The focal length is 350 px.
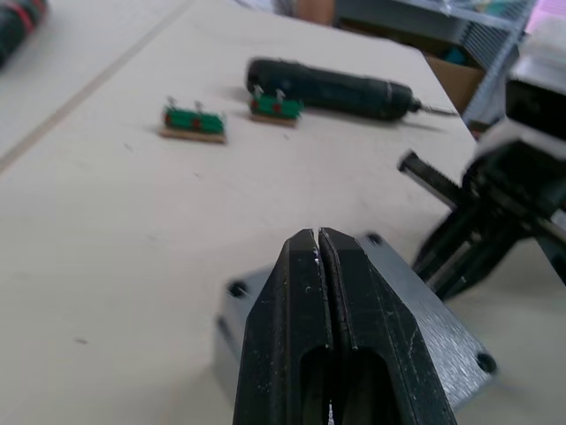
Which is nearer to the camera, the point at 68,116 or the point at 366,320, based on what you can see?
the point at 366,320

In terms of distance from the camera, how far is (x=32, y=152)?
8.77 inches

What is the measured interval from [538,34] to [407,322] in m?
0.155

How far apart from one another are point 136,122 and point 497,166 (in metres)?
0.249

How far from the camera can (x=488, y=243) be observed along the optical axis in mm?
178

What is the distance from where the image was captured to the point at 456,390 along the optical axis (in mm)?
112

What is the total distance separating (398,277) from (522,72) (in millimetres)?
107

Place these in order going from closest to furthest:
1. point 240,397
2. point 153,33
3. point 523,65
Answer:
point 240,397 < point 523,65 < point 153,33

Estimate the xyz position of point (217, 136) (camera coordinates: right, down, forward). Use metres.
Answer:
(-0.051, -0.058, 0.273)

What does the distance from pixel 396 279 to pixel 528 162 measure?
10.1 cm

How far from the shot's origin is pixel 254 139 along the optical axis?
0.943 ft

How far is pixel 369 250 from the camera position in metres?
0.150

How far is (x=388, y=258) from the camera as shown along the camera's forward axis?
148mm

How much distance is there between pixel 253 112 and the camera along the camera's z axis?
31.3 centimetres

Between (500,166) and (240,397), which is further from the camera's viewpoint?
(500,166)

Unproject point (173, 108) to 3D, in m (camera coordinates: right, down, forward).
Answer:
(-0.084, -0.078, 0.266)

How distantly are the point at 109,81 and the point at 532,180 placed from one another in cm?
32.8

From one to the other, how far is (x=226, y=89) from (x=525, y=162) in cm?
26.4

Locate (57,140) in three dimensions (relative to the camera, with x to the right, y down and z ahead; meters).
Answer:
(-0.156, -0.048, 0.237)

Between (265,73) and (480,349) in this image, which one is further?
(265,73)

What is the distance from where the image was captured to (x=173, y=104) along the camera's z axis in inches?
11.93

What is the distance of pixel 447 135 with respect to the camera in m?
0.377

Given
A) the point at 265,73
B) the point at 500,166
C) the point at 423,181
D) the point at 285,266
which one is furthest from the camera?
the point at 265,73
